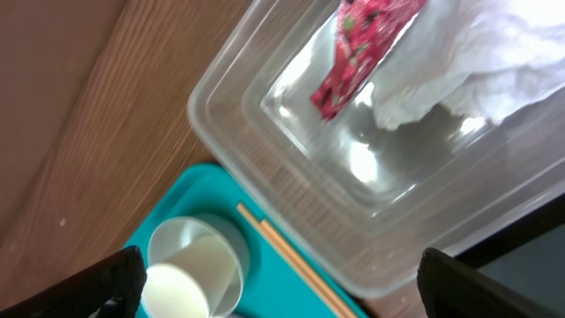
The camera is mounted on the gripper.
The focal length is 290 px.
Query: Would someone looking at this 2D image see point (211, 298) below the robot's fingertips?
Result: yes
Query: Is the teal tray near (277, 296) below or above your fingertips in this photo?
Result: below
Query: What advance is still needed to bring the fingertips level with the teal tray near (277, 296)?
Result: 0.167 m
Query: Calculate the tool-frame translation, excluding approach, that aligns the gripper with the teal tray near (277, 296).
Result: left 0.004 m, down 0.218 m
